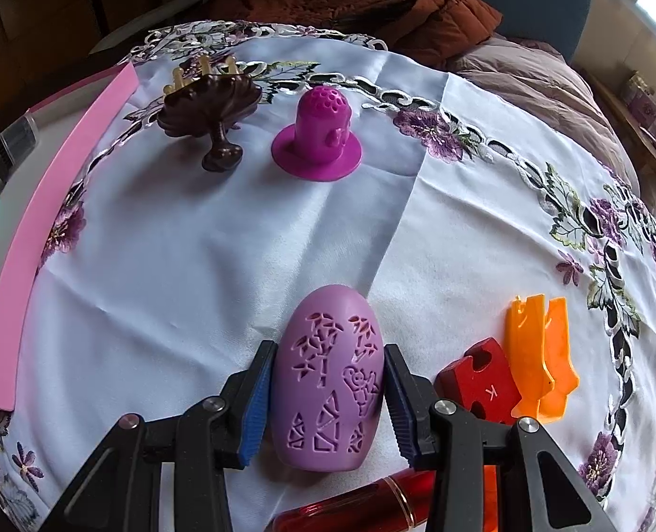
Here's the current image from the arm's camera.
depth at the spot at (290, 503) - 9 cm
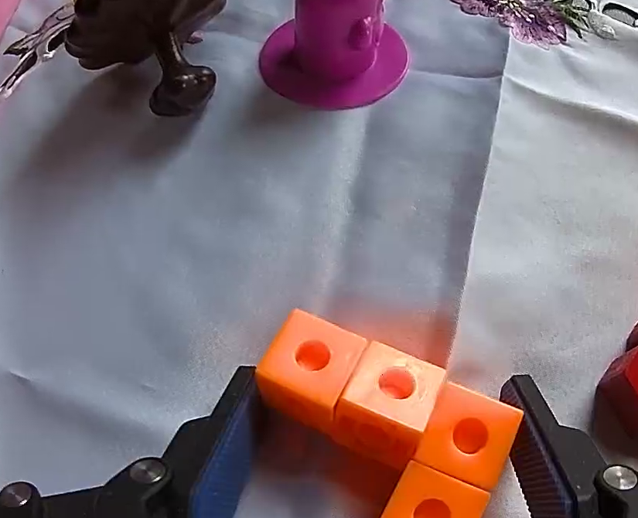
depth at the spot at (157, 497) - 7 cm
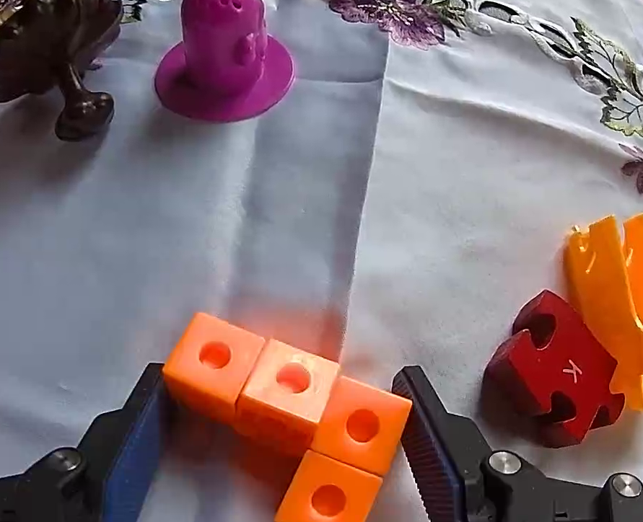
depth at the spot at (133, 504) - 8 cm
